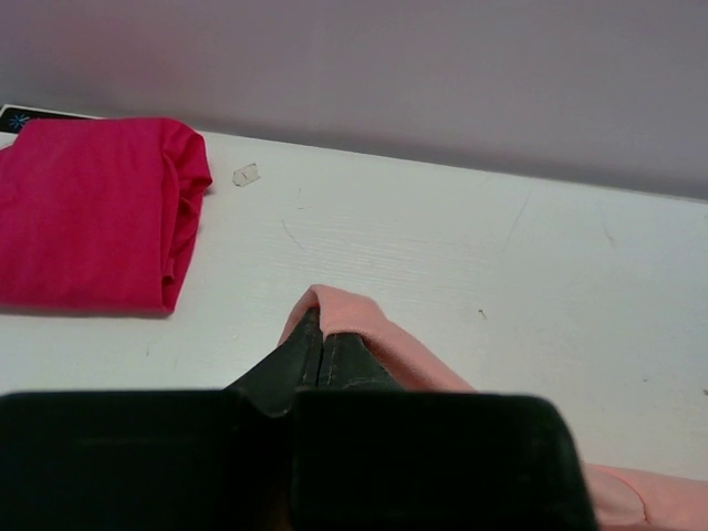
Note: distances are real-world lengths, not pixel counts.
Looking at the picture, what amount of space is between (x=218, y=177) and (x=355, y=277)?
17.3cm

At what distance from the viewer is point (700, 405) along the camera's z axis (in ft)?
1.21

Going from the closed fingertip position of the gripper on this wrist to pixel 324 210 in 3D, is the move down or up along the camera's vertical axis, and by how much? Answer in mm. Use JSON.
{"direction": "up", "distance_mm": 75}

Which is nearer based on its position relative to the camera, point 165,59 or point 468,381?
point 468,381

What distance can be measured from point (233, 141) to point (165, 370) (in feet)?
0.81

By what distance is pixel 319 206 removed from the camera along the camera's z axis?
430 millimetres

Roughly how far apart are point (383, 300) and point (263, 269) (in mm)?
111

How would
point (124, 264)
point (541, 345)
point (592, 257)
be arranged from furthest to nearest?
point (592, 257), point (541, 345), point (124, 264)

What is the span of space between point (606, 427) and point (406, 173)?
0.970 ft

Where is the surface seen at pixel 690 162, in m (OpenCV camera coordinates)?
(0.362, -0.113, 0.451)

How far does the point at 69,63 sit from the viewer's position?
16.20 inches

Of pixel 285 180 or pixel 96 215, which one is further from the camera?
pixel 285 180

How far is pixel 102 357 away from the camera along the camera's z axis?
1.124 feet

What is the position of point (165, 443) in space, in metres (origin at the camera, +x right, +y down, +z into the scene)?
(-0.014, 0.013, 0.032)

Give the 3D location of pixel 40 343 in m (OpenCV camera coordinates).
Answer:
(-0.244, 0.059, 0.343)

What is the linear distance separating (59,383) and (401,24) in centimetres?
39.2

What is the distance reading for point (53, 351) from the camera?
0.34 meters

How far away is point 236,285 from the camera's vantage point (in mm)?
382

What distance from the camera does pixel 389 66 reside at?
386mm

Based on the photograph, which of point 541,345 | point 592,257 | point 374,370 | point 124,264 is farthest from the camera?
point 592,257

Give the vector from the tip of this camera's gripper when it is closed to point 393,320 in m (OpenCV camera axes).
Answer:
(0.047, 0.027, 0.231)

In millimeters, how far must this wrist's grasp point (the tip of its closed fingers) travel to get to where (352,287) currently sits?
243

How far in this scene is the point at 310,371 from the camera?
9.1 centimetres

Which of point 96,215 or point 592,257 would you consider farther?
point 592,257

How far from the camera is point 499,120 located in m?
0.43

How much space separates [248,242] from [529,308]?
266mm

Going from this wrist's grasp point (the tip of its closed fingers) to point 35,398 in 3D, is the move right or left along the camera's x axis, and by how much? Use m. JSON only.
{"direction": "left", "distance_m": 0.020}
